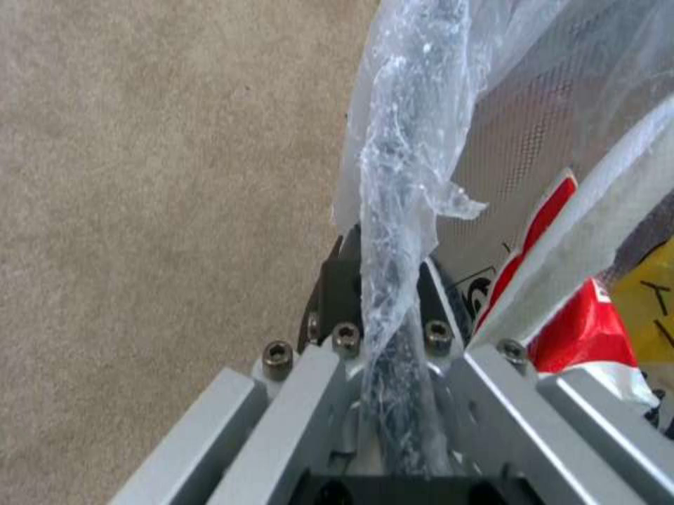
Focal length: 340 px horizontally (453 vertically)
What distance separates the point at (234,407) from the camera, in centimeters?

7.8

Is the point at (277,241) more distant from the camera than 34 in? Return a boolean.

false

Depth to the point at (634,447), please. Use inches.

2.6

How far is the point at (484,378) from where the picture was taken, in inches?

3.3

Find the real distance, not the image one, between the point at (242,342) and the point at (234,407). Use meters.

0.298

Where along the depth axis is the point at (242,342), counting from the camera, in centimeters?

36.3

